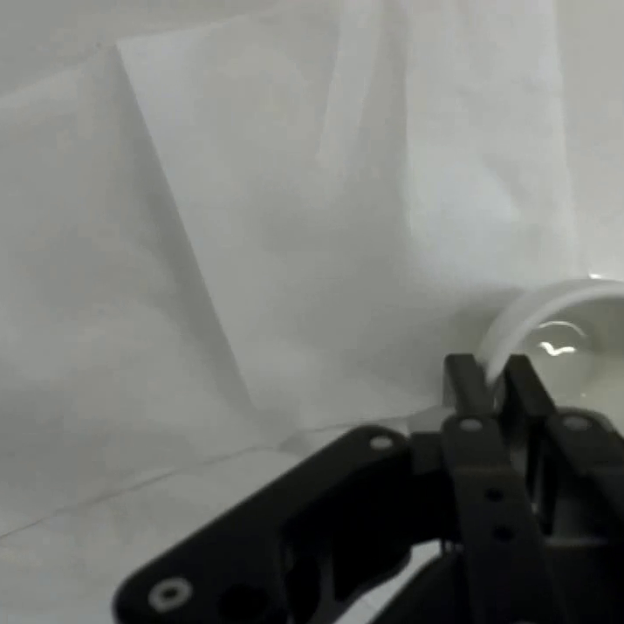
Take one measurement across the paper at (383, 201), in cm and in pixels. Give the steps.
Actual size ≈ 11.4 cm
Endpoints: (191, 243), (564, 162)
Apparent size = √((564 − 191)² + (243 − 162)²) = 382 px
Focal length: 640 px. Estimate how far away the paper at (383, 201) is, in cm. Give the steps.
Depth = focal length × actual size / apparent size = 640 × 11.4 / 382 = 19.1 cm
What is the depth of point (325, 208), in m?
0.19
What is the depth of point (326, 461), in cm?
11.4
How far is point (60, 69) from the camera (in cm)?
17.9
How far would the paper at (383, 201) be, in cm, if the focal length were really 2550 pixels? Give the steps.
Depth = focal length × actual size / apparent size = 2550 × 11.4 / 382 = 76.1 cm
